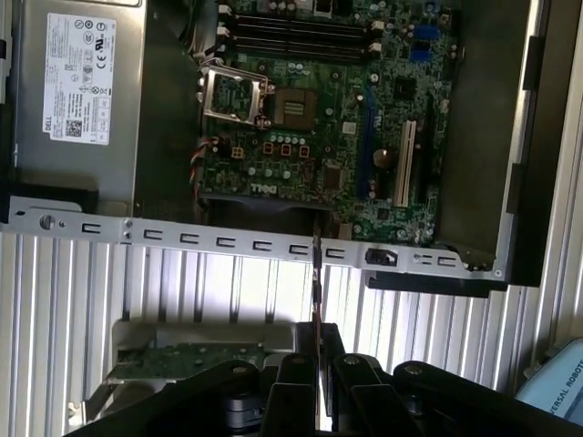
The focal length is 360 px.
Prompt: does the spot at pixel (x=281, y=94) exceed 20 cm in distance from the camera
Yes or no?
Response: Yes.

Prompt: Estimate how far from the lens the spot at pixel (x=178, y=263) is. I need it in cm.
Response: In camera coordinates, the spot at pixel (x=178, y=263) has a depth of 38.6 cm.

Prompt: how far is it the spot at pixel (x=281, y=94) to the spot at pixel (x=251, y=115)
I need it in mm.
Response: From the spot at pixel (x=281, y=94) to the spot at pixel (x=251, y=115) it is 36 mm.

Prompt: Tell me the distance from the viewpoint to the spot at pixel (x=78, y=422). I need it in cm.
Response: The estimated depth of the spot at pixel (x=78, y=422) from the camera is 27.4 cm.

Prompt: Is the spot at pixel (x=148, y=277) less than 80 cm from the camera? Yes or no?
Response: Yes.

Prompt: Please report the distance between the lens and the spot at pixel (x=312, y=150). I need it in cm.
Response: The range from the camera to the spot at pixel (x=312, y=150) is 37.0 cm.

